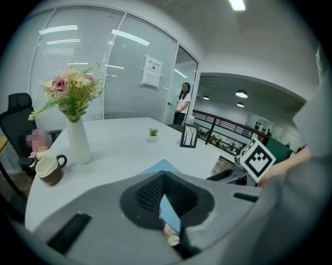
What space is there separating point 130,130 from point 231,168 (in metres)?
0.64

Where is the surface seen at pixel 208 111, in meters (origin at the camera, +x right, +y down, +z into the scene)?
(2.805, -1.370, 4.557)

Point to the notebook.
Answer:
(164,167)

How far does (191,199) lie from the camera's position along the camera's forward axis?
0.05 meters

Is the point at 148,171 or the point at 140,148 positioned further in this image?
the point at 140,148

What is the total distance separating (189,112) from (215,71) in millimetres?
1336

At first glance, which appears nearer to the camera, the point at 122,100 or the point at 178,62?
the point at 122,100

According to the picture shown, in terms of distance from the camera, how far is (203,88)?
4.28 m

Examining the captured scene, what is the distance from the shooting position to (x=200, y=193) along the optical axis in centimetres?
5.0

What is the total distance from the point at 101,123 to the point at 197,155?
2.756 feet

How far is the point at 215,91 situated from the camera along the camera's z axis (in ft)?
12.51

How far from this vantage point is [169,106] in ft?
7.52

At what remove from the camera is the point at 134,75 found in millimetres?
929

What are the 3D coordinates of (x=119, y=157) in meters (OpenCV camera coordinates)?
(-0.205, 0.113, 0.311)

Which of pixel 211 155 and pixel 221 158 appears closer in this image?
pixel 211 155

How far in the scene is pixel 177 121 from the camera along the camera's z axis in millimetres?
2162

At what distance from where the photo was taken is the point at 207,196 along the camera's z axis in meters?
0.04

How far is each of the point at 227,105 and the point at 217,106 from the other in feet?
1.94
